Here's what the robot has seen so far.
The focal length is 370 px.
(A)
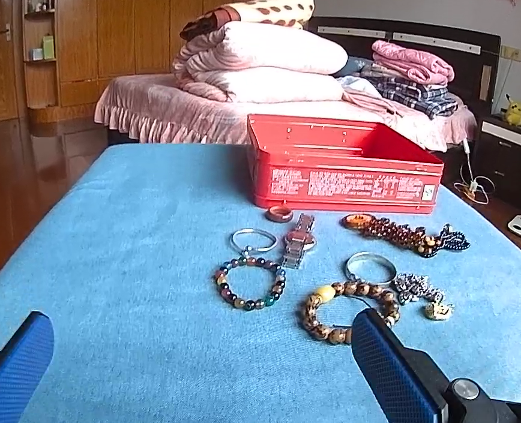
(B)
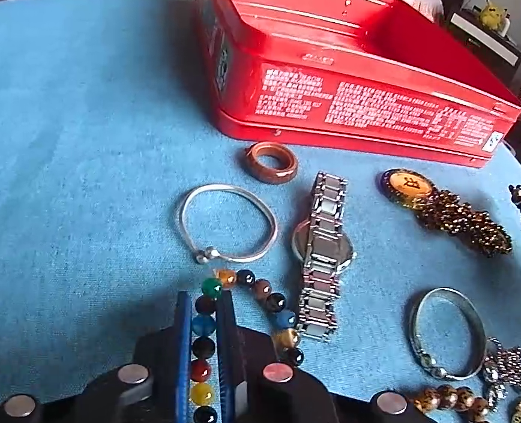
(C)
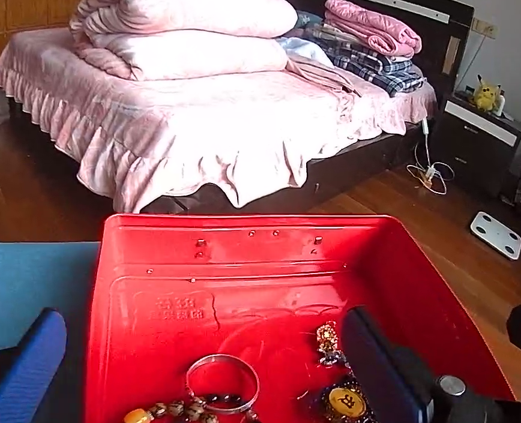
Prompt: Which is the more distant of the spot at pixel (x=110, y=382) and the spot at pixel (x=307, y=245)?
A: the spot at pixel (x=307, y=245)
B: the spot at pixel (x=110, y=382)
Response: A

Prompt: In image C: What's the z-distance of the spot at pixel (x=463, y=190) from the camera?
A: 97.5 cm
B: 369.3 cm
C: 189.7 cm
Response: C

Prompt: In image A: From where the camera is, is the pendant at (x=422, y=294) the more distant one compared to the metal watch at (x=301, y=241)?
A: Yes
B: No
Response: B

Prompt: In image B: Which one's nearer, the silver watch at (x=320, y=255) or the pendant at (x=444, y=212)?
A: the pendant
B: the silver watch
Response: B

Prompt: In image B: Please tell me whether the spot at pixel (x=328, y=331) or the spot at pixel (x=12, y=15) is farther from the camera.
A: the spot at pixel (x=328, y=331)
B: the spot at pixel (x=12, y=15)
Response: B

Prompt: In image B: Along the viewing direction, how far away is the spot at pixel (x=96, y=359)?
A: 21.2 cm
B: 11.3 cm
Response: B

